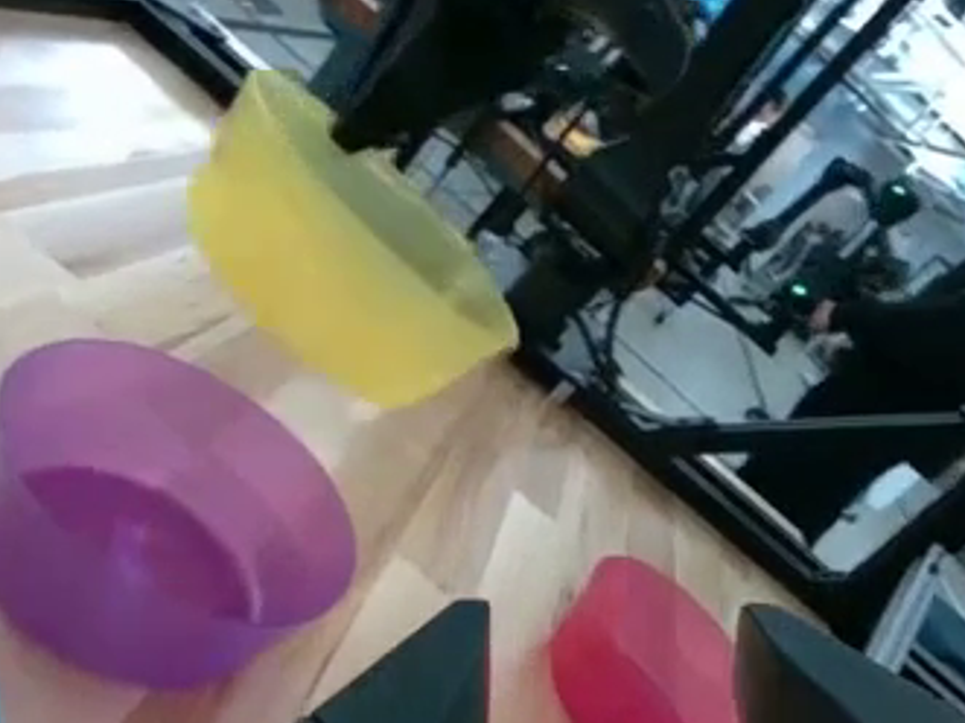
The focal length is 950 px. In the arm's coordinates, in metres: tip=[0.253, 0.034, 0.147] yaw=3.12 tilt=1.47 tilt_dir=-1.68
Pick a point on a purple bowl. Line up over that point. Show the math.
Purple bowl: pixel (158, 517)
Going straight down, the gripper lands: below the image
Offset right in the image ≈ -0.051 m
Offset up in the image ≈ 0.202 m
Image right, in the arm's axes = (cos(yaw), sin(yaw)) = (cos(3.12), sin(3.12)) = (-1.000, 0.022)
Image up, in the arm's axes = (-sin(yaw), cos(yaw)) = (-0.022, -1.000)
Move = offset right × image right + offset up × image up = -0.051 × (-1.000, 0.022) + 0.202 × (-0.022, -1.000) = (0.047, -0.203) m
Target = tip + move = (0.253, 0.034) + (0.047, -0.203) = (0.300, -0.169) m
Length of the move = √(0.047² + (-0.203)²) = 0.208 m
Lined up before moving (within 0.02 m)? 0.208 ≥ 0.02, so no
